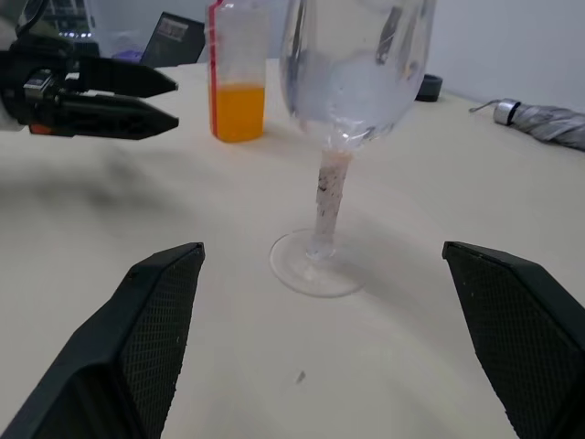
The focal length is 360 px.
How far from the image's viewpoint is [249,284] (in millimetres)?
220

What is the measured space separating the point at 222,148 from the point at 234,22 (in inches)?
4.91

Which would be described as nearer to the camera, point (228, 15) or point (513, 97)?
point (228, 15)

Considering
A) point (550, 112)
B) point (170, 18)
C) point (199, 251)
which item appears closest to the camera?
point (199, 251)

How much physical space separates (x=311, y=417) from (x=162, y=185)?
0.23m

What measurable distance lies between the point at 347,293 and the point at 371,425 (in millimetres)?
81

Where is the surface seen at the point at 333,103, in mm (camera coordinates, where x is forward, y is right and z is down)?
(168, 21, -55)

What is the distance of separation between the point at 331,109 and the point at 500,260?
4.44 inches

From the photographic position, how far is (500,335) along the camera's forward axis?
7.7 cm

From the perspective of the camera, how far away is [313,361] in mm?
176

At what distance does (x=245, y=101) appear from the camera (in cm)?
39.5

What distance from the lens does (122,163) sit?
0.35m

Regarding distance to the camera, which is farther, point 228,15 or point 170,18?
point 170,18

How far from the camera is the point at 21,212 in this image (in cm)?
26.4

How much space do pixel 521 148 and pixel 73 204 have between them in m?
0.51

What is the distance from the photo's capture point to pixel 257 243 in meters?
0.26

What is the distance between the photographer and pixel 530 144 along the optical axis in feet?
1.58

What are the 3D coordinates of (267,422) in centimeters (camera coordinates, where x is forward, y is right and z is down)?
(14.9, -0.8, 8.4)

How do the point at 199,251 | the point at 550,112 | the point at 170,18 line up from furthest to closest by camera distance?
1. the point at 170,18
2. the point at 550,112
3. the point at 199,251

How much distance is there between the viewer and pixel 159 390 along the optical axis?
0.07m

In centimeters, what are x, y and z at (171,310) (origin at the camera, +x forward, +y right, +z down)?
(7.8, -2.5, 1.9)

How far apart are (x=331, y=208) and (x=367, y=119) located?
0.204 feet

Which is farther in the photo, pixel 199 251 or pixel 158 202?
pixel 158 202
